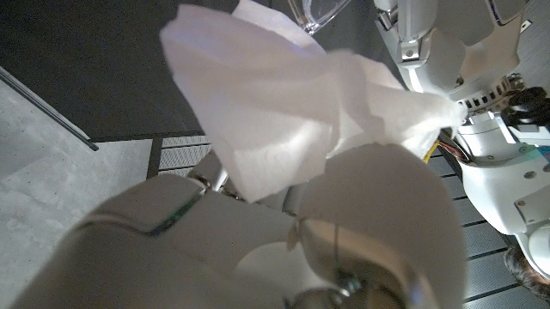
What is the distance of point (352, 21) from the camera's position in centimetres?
54.8

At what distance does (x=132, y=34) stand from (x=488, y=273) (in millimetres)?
2695

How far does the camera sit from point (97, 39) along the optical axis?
505 mm

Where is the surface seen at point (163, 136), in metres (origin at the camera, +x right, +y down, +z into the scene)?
(-0.495, -0.101, 0.823)

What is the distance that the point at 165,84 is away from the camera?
62.7cm

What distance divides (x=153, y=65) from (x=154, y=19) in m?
0.130

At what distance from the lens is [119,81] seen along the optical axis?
603 mm

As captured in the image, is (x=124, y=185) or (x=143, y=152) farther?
(x=143, y=152)

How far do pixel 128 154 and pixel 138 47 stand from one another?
97.8cm

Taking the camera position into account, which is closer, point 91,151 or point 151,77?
point 151,77

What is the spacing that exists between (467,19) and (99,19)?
2.328 ft

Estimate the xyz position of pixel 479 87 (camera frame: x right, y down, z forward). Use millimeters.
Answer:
(171, -57, 162)

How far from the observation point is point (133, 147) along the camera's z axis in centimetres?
132.4

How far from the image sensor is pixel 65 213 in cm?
79.8

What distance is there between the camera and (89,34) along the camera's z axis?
19.56 inches

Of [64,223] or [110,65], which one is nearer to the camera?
[110,65]

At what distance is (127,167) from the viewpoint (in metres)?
1.240

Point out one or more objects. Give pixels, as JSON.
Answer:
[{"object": "crumpled white tissue", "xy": [292, 112]}]
